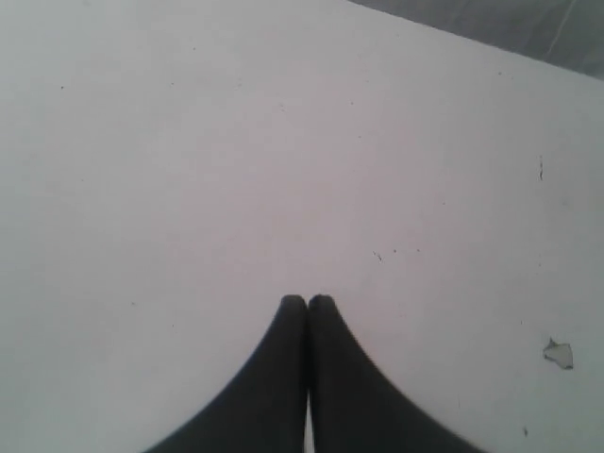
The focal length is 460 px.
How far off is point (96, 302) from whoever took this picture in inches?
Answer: From the lens, point (96, 302) is about 11.9 inches away.
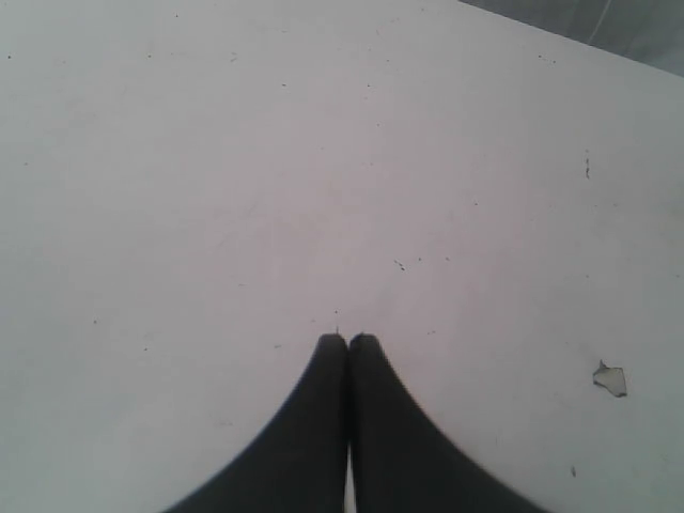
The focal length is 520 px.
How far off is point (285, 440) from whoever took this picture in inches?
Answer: From the lens, point (285, 440) is about 3.0 inches away.
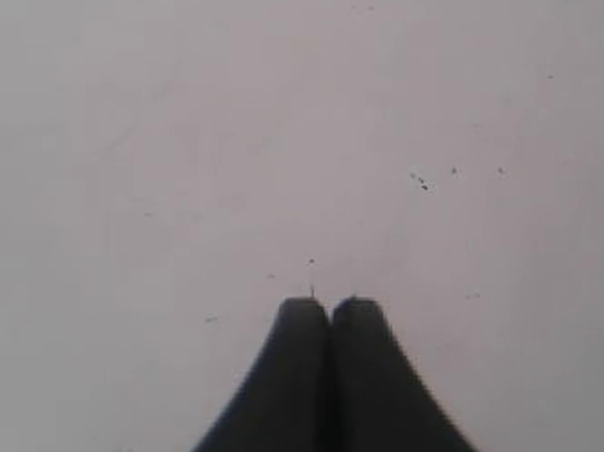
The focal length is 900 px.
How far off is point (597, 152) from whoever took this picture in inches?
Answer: From the lens, point (597, 152) is about 14.6 inches away.
